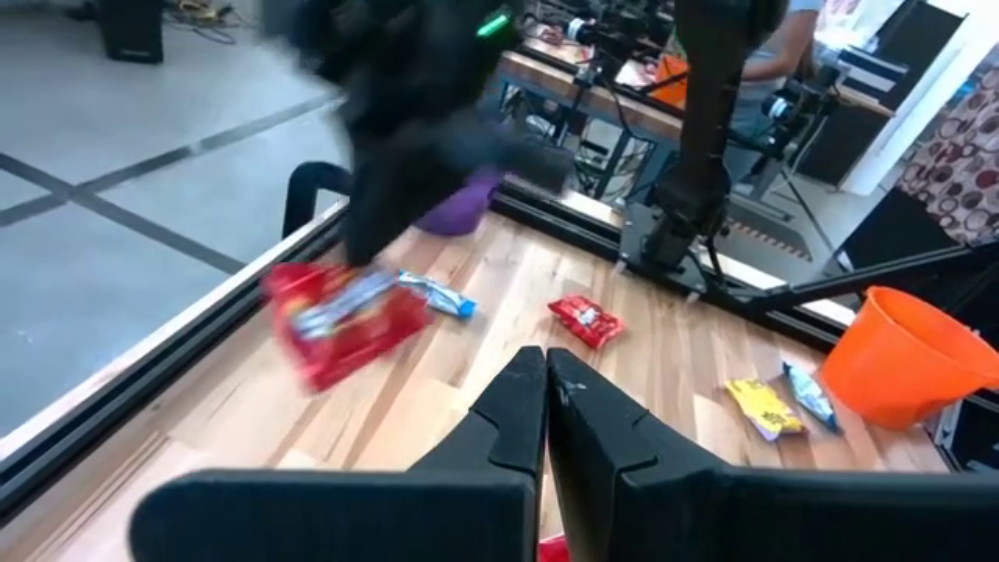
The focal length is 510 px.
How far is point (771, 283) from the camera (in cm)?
80.8
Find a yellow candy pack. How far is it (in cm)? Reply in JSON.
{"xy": [765, 408], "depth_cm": 53.3}
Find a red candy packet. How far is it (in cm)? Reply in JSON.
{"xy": [334, 345], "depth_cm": 25.5}
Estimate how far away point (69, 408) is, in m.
0.30
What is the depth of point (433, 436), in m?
0.39
